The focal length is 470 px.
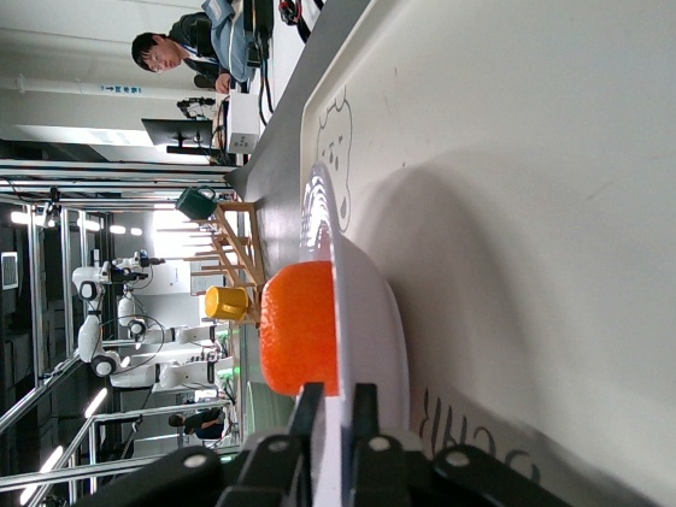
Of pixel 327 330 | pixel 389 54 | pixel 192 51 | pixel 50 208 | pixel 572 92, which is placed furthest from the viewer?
pixel 192 51

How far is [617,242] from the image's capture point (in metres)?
0.10

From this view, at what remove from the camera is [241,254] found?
0.97 meters

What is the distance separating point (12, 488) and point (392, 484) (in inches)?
93.62

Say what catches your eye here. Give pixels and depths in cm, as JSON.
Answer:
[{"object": "plate", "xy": [374, 324], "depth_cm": 17.0}, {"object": "orange", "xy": [298, 341], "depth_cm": 19.6}]

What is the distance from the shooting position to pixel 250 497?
9.3 cm

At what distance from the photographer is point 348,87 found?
30.2 cm

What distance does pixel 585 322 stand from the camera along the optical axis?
0.359 ft

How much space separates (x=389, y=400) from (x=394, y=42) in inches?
6.52

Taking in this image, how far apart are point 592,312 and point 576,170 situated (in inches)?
1.37

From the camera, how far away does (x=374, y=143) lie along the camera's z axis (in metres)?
0.26

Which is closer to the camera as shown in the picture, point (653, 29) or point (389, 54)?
point (653, 29)

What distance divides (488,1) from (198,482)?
0.525 feet

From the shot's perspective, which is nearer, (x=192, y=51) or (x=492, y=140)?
(x=492, y=140)

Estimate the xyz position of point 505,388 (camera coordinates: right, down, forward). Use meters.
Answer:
(0.051, 0.041, 0.140)

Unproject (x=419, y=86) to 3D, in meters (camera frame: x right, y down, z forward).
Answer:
(0.035, -0.072, 0.197)

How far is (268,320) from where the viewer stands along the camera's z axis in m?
0.21

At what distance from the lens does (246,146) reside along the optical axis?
1.16m
